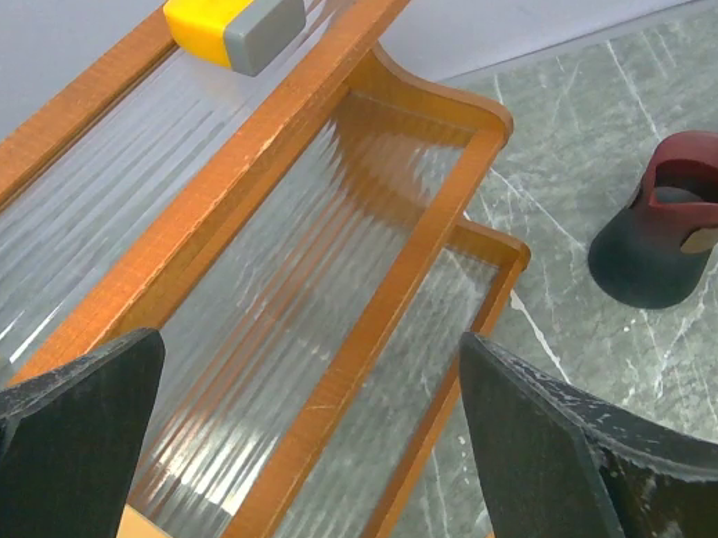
1. Can you tell if the spot at pixel [681, 346] is more than 1 m away from the camera?
No.
2. What is the range offset of the spot at pixel [542, 29] behind the spot at pixel [186, 524]?
Approximately 0.42 m.
3. From the camera, how far is the spot at pixel [212, 191]?
Approximately 0.19 m.
4. Looking at this photo, what's the depth of the spot at pixel [567, 491]?
Approximately 0.09 m.
5. Could you estimate how far the spot at pixel [554, 111] is from the camera?
Approximately 0.62 m.
6. need distance the spot at pixel [260, 473] to the spot at pixel [212, 191]
Approximately 0.15 m.
7. How far back from the lens is the spot at pixel [260, 473]?
Approximately 0.27 m.
8. Q: distance between the spot at pixel [186, 524] and the spot at pixel [542, 29]?
Approximately 0.67 m.
